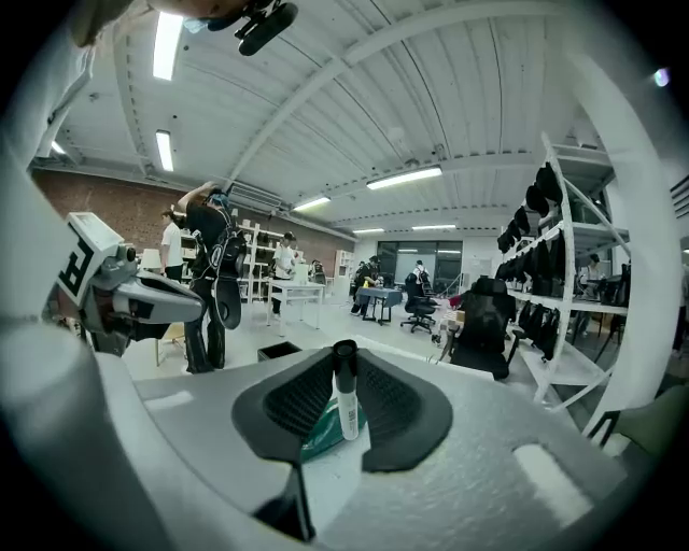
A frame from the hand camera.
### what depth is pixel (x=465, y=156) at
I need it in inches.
67.4 in.

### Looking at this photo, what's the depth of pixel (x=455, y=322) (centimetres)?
148.4 cm.

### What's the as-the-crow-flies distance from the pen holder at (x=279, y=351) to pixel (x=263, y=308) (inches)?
139.9 in.

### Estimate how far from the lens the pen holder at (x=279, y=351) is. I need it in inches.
14.0 in.

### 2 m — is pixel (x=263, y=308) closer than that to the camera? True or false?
False.

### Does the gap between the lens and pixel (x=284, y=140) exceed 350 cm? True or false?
False.

